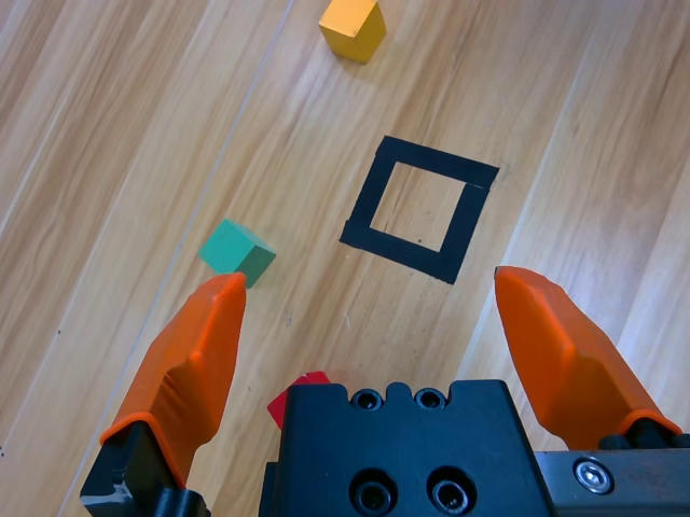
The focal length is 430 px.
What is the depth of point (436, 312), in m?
0.332
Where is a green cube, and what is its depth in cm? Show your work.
Position in the image: (233, 250)
Opposite edges: (211, 234), (261, 274)
Size in pixels = √((261 - 211)² + (274 - 234)²) = 64 px
True size ≈ 5.4 cm
Depth = focal length × true size / size in pixels = 430 × 5.4 / 64 = 36.3 cm
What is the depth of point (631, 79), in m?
0.322
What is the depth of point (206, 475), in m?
0.363
